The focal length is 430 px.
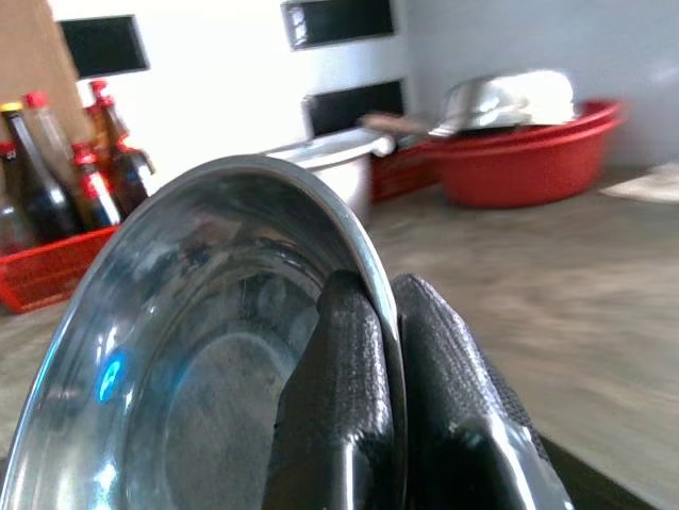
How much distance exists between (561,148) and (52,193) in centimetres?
65.8

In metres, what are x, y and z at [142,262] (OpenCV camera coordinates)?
(-0.077, 0.003, 0.169)

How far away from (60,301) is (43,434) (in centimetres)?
51.7

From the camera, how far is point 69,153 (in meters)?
0.60

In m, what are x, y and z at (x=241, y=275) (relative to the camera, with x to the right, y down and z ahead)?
(-0.037, 0.008, 0.161)

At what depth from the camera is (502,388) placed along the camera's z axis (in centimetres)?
6.4

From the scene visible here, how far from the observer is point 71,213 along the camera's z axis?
59.5 centimetres

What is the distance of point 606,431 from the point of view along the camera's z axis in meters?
0.23

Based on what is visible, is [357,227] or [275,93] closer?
[357,227]

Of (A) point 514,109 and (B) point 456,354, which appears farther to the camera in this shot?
(A) point 514,109

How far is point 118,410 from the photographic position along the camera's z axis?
171mm

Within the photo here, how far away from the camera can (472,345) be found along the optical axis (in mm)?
70

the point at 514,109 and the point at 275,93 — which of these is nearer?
the point at 514,109

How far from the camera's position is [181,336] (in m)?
0.17

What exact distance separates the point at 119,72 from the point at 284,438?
0.89m

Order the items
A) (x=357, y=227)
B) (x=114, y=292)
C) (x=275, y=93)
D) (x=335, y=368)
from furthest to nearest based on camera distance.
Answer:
(x=275, y=93) → (x=114, y=292) → (x=357, y=227) → (x=335, y=368)

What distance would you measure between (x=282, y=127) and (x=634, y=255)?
2.220 feet

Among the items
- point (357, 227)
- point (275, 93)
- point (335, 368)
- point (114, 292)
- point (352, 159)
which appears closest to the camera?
point (335, 368)

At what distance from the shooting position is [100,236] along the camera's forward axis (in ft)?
1.87

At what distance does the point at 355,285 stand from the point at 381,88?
0.95 meters

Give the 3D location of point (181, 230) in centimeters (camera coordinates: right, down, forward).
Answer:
(-5.9, -0.9, 16.2)

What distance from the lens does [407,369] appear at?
0.233ft

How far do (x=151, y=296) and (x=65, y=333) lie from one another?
0.110 feet
